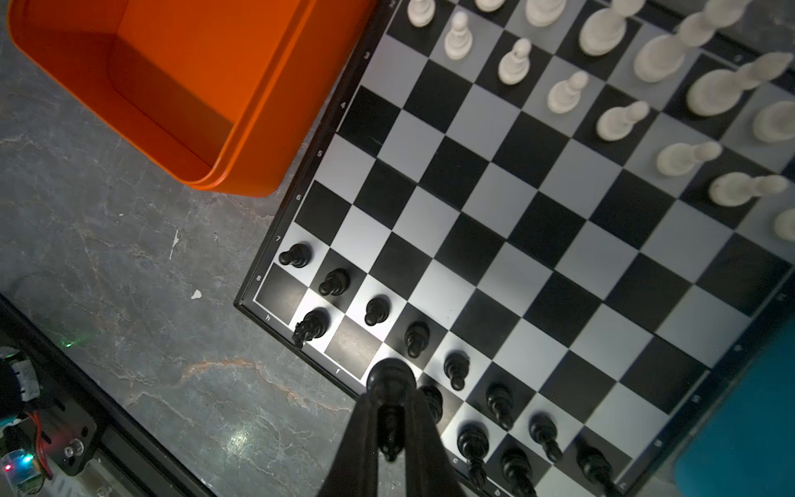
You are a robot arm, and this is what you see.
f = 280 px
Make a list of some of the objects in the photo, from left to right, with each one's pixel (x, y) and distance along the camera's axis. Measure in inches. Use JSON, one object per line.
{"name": "orange plastic bin", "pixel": [222, 95], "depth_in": 8.4}
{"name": "chess board", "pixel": [500, 209], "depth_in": 6.6}
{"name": "white chess piece", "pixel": [514, 66], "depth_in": 6.0}
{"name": "white chess piece", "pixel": [564, 95], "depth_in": 5.9}
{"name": "white chess piece", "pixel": [605, 28], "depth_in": 5.6}
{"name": "white chess piece", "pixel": [615, 123], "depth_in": 5.8}
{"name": "white chess piece", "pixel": [677, 159], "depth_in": 5.6}

